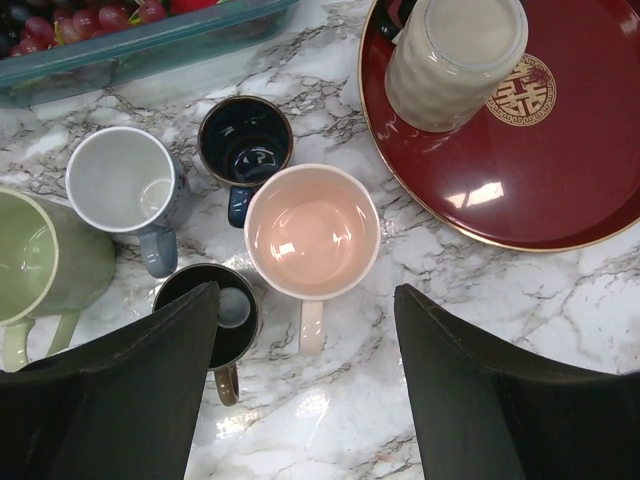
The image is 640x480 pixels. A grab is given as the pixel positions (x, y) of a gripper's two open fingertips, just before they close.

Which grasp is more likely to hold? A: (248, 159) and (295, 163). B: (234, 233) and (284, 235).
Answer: B

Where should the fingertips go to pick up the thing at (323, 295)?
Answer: [[236, 224], [284, 231]]

